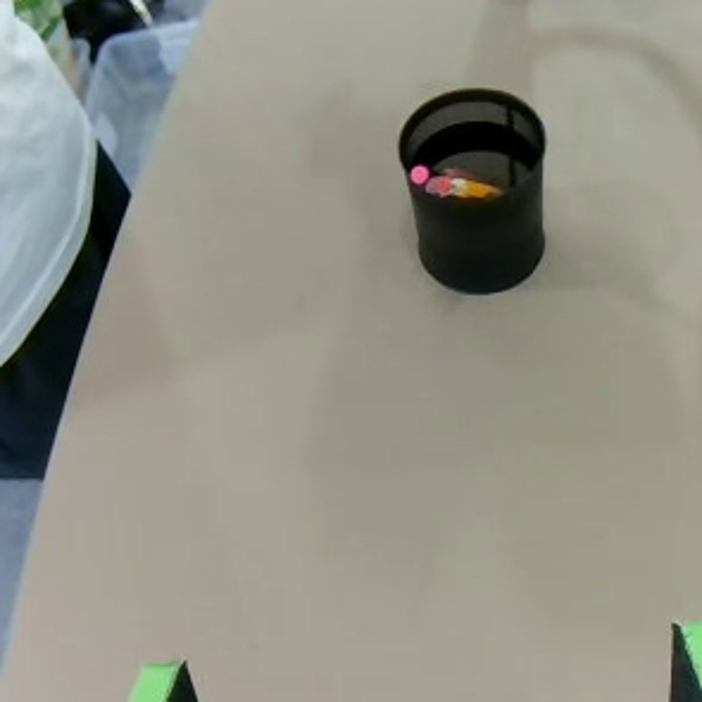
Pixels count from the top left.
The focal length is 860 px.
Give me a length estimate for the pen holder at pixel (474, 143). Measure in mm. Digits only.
124
